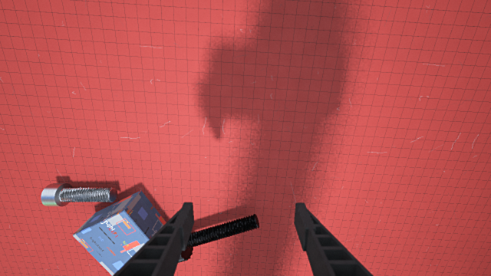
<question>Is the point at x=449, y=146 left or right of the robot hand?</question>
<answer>Right</answer>
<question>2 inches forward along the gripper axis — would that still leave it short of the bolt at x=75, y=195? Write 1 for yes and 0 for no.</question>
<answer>1</answer>
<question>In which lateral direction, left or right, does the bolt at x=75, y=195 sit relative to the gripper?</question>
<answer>Left</answer>
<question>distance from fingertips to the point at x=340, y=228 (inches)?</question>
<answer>Approximately 6.9 inches</answer>
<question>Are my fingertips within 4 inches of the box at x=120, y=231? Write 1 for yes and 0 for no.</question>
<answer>0</answer>
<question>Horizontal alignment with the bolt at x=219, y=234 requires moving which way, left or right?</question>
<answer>Left</answer>
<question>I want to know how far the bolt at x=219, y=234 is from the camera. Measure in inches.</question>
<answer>Approximately 9.3 inches</answer>
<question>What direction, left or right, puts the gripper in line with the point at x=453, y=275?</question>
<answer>Right</answer>
